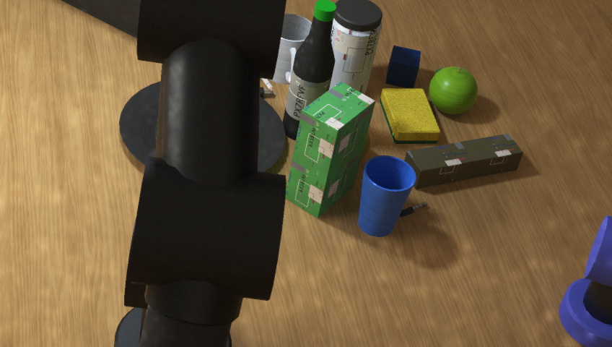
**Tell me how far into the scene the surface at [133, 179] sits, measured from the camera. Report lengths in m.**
1.60

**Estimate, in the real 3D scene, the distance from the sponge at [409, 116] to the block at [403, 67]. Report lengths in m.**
0.11

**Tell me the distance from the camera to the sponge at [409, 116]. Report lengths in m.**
1.77

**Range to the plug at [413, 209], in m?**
1.63

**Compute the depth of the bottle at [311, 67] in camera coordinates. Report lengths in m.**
1.63

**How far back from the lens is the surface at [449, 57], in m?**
1.95

